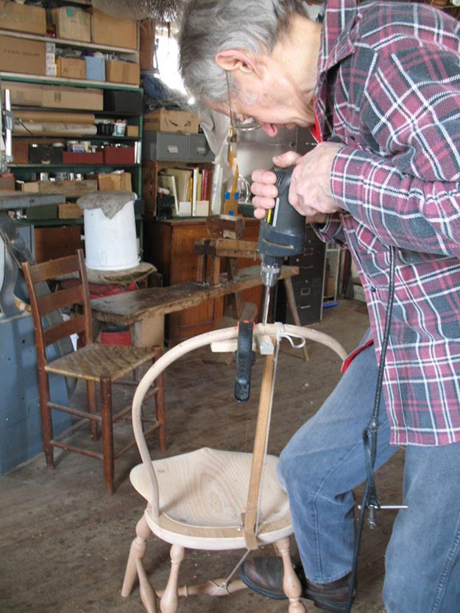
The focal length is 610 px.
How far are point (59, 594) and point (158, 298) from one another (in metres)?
1.42

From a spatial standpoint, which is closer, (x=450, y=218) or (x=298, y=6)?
(x=450, y=218)

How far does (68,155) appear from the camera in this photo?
3.73m

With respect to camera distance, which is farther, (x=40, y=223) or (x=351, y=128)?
(x=40, y=223)

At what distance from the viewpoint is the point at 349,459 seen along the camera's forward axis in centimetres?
125

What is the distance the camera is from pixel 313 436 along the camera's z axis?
1.28m

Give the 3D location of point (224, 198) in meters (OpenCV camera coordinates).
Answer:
(-0.04, -0.76, 4.30)

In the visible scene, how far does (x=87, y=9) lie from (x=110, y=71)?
0.38 m

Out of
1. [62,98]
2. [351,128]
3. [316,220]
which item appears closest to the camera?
[351,128]

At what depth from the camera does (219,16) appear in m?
0.98

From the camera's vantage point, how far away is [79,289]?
8.01 feet

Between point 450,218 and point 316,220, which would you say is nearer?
point 450,218

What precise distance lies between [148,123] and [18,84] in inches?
34.5

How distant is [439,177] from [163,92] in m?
3.56

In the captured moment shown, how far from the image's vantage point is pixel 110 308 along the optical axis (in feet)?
8.73

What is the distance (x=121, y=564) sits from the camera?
6.05 feet

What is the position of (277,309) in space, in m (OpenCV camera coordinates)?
(0.33, 0.02, 4.29)

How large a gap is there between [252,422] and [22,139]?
2165 millimetres

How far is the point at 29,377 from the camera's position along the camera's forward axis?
7.84ft

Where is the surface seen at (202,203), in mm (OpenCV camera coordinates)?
(-192, -705, 4172)

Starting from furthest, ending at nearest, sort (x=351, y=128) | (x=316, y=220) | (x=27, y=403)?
(x=27, y=403) → (x=316, y=220) → (x=351, y=128)

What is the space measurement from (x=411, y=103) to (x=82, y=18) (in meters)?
3.36

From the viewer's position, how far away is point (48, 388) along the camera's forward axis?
2338mm
